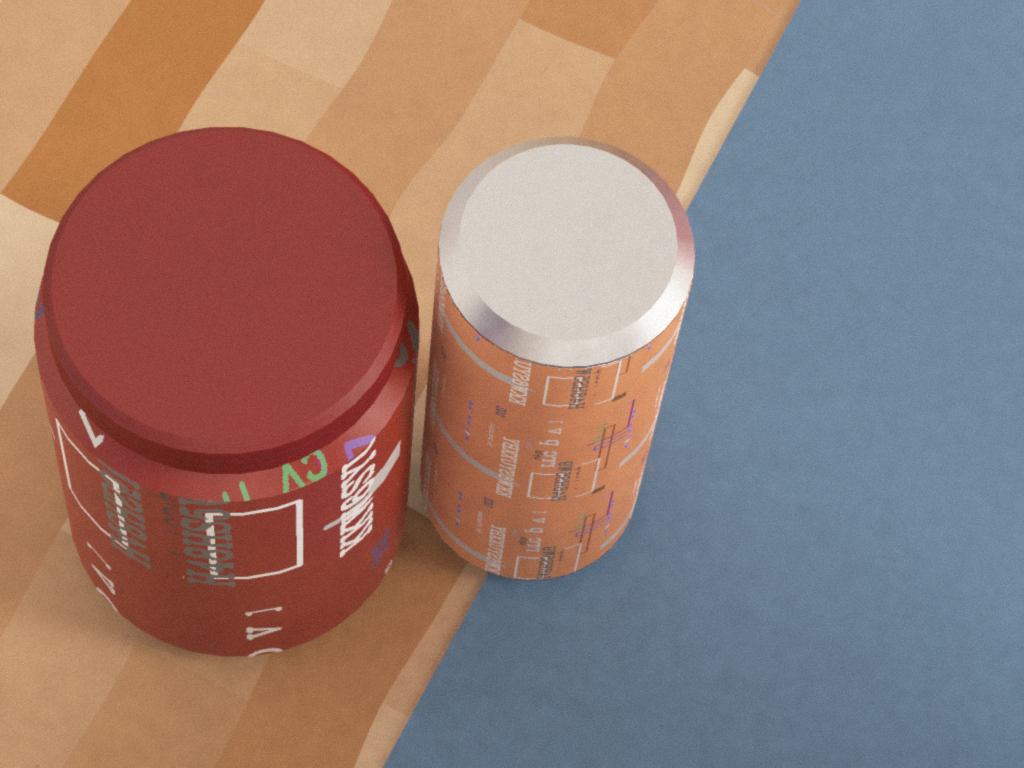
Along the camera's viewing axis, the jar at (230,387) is 0.629 m out.
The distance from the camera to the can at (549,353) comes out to 0.628 m.
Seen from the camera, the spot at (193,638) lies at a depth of 0.721 m.
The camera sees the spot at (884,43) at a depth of 0.814 m.
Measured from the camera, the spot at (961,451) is 0.768 m away.
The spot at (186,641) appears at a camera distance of 0.725 m.
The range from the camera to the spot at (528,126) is 0.800 m.
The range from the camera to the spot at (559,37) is 0.811 m.
